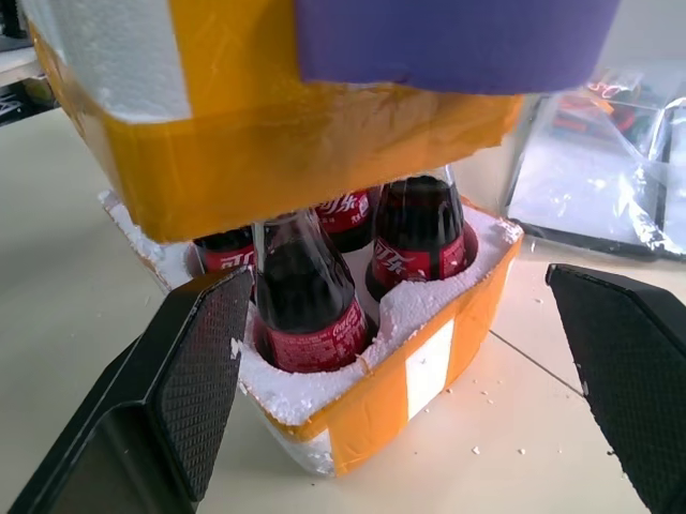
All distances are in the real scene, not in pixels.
The distance separating point x=628, y=153 and point x=372, y=403 is roughly 37 cm.
The camera depth at point x=333, y=315 is 18 cm.
The range from the camera to point x=372, y=403 is 19 cm.
Measured from the camera, the farther of point x=592, y=197 and point x=602, y=408 is point x=592, y=197.
Comparing how far point x=319, y=403 and point x=627, y=255 are from the camera, the farther is point x=627, y=255.
The camera sees point x=628, y=153 at a depth of 39 cm.
In the real scene, point x=319, y=403 and point x=627, y=255 are separated by 29 cm, point to point.
